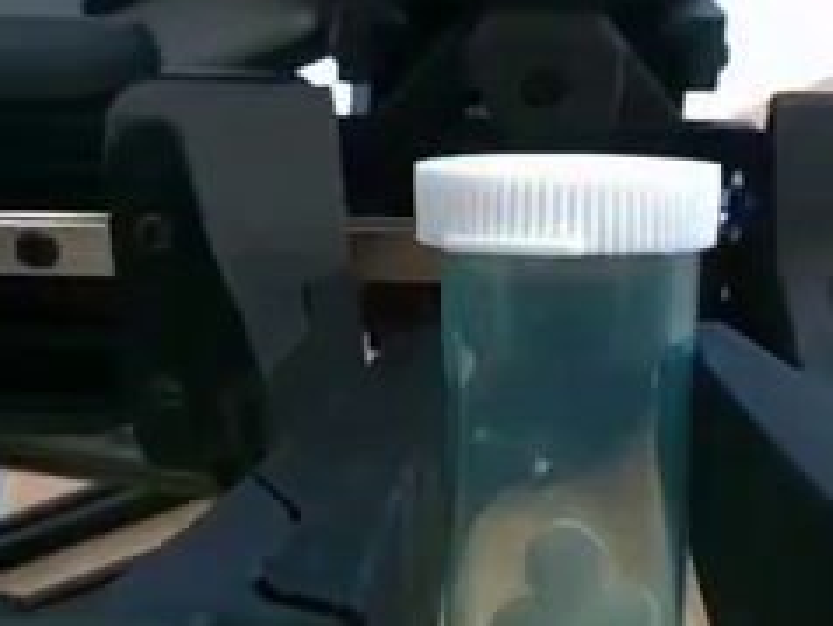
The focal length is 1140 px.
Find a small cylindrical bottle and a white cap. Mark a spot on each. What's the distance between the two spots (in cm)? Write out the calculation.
Small cylindrical bottle: pixel (568, 236), depth ≈ 9.0 cm
White cap: pixel (505, 201), depth ≈ 9.0 cm
Gap in the image plane ≈ 0.6 cm
Depth gap = 9.0 - 9.0 = 0.0 cm
Straight-line distance = sqrt(gap in the image plane^2 + depth gap^2) = sqrt(0.6^2 + 0.0^2) = 0.6 cm
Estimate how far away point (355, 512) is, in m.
0.069
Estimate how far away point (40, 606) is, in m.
0.559
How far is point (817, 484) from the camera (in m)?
0.072
